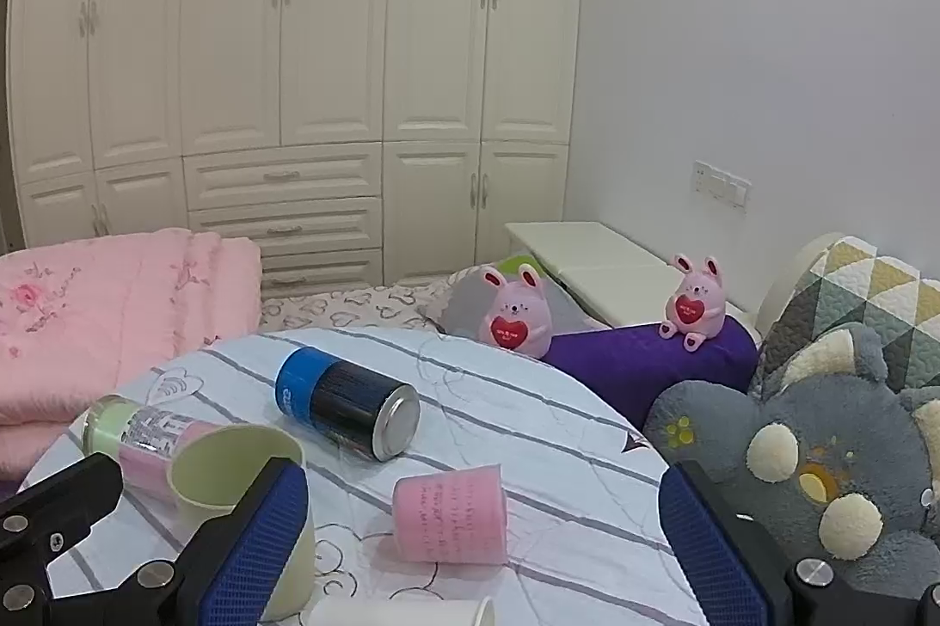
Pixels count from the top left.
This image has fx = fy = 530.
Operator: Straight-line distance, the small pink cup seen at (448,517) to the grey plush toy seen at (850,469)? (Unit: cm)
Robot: ~60.9 centimeters
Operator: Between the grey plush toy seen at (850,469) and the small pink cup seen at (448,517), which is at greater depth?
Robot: The grey plush toy
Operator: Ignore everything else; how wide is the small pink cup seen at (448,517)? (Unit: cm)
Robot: ~6.7 centimeters
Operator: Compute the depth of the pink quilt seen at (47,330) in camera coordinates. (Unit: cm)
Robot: ~83.2 centimeters
